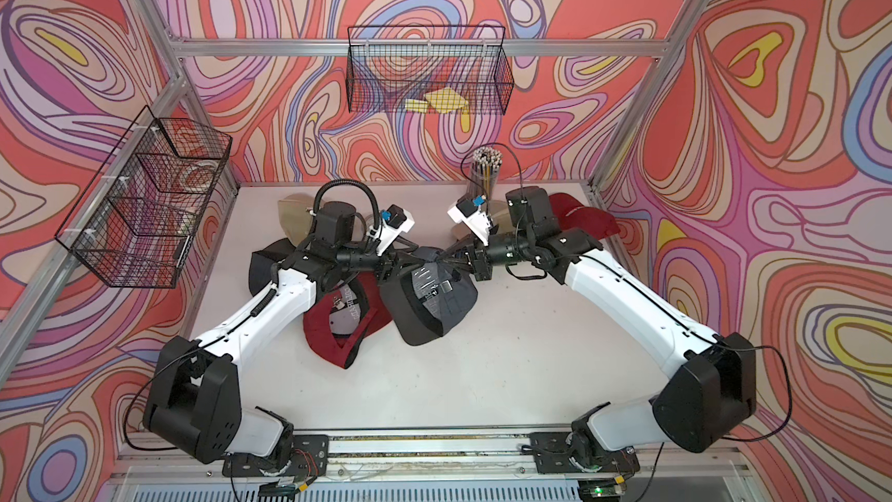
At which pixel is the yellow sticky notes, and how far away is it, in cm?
(444, 99), 92.5 cm
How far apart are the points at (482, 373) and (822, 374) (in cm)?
55.5
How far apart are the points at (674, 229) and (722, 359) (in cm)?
55.5
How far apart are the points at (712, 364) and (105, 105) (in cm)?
104.9
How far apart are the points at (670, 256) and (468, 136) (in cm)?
61.1
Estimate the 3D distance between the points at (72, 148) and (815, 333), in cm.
126.6
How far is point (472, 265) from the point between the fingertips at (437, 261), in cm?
7.0
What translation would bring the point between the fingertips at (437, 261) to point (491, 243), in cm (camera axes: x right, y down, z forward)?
8.9, -3.8, -6.0
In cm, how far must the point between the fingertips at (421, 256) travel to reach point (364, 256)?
12.9
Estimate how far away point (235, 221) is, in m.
1.177
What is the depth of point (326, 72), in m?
0.988
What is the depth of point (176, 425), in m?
0.430
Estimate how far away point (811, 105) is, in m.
0.613
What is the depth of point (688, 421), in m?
0.432
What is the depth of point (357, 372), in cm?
86.9
